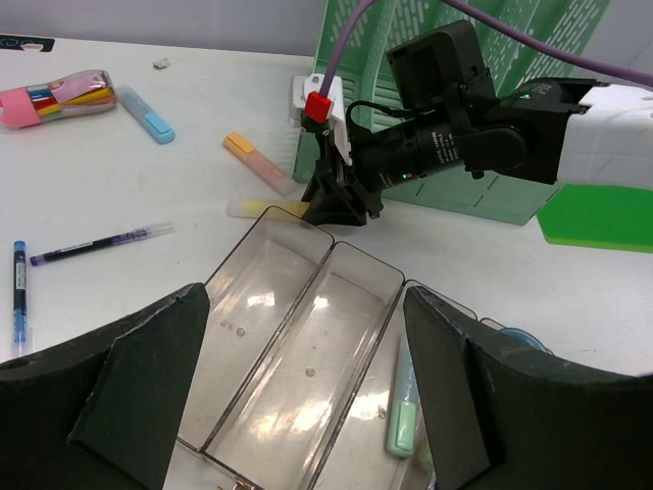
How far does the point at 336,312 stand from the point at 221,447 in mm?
168

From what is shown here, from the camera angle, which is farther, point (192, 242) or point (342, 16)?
point (342, 16)

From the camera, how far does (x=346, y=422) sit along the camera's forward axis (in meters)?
0.37

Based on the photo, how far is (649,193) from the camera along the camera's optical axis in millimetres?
634

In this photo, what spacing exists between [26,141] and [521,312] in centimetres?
62.8

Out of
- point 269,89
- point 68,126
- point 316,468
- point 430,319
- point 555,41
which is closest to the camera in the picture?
point 430,319

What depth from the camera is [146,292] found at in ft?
1.32

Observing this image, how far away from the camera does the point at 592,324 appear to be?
0.48 meters

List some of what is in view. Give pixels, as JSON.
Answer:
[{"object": "clear plastic compartmented tray", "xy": [255, 327]}]

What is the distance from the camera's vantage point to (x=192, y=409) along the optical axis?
0.35m

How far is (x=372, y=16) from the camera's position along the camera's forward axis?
1.846 ft

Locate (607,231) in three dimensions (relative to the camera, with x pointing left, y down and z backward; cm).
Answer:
(-41.5, -2.5, -56.9)

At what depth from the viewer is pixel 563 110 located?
0.901ft

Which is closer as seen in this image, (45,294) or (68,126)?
(45,294)

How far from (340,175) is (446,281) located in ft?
0.65

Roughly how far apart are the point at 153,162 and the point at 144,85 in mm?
155

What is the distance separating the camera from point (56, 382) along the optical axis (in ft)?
0.22

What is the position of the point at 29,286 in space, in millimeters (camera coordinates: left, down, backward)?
(283, 36, -386)
